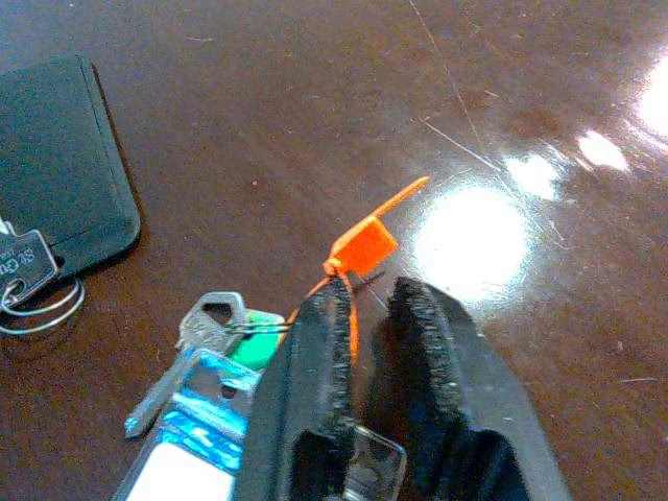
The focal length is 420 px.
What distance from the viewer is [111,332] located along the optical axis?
0.399 ft

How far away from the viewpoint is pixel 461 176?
142 mm

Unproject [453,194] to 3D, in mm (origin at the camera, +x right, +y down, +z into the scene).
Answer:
(39, -17, 139)

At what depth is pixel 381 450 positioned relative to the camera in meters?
0.10

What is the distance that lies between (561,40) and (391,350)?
0.506 feet

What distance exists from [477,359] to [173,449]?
2.81 inches

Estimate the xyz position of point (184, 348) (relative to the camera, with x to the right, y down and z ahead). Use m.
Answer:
(-0.040, 0.028, 0.114)

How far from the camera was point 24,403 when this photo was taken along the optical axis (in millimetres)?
112

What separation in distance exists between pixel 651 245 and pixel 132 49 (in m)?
0.22

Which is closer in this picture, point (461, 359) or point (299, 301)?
point (461, 359)

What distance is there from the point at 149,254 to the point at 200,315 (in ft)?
0.10

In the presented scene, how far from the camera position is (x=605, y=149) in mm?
145

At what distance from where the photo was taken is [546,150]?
0.15 m

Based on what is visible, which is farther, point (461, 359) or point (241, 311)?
point (241, 311)

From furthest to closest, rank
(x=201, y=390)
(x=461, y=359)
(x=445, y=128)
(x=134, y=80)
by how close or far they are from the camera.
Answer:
(x=134, y=80) > (x=445, y=128) > (x=201, y=390) > (x=461, y=359)

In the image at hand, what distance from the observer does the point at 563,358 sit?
109 mm

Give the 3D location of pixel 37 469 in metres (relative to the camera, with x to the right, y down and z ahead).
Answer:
(-0.073, 0.055, 0.103)

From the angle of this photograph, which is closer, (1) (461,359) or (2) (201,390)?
(1) (461,359)

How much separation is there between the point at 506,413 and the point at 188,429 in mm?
72

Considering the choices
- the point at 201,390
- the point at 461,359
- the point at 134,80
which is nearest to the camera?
the point at 461,359

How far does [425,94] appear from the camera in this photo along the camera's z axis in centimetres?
16.5

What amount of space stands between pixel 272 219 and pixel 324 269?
26mm

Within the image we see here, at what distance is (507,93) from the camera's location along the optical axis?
0.16 metres
